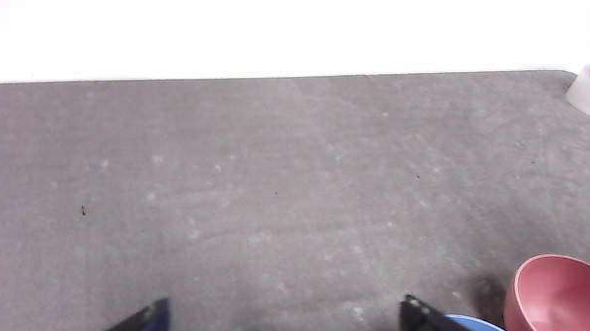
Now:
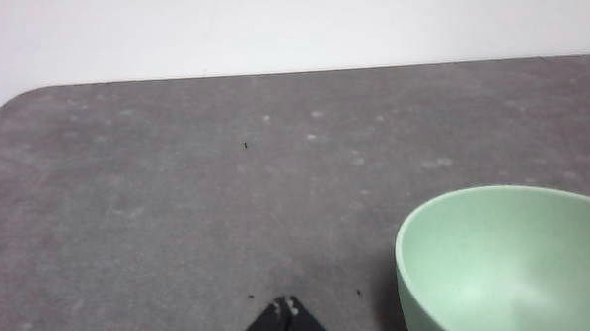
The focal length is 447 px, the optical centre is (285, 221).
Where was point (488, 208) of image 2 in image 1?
out of view
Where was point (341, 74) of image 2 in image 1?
[185, 88]
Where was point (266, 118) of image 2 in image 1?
[105, 164]
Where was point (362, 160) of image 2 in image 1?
[197, 232]
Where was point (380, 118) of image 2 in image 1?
[217, 168]
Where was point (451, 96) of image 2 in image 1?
[283, 135]
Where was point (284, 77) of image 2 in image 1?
[124, 89]
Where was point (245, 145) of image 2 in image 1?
[82, 210]
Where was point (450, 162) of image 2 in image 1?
[271, 234]
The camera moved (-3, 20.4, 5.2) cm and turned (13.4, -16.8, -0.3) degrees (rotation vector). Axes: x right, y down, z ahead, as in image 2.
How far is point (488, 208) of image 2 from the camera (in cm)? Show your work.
In image 1: out of view, so can't triangulate
Estimated depth ≈ 27.3 cm
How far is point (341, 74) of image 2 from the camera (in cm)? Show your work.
In image 1: (185, 88)
Lens distortion: small
With the camera's turn undone = (185, 88) rotated by (-13.4, 16.8, 0.3) degrees = (320, 198)
Parallax in y = 198 - 74 = 124 px
Pixels from centre = 198 - 221 = -23 px
Depth = (focal length * move down - pixels from centre * move ahead) / parallax = (447 * 20.4 - (-23) * 5.2) / 124 = (9118.8 - (-119.6)) / 124 = 9238.4 / 124 = 74.5 cm
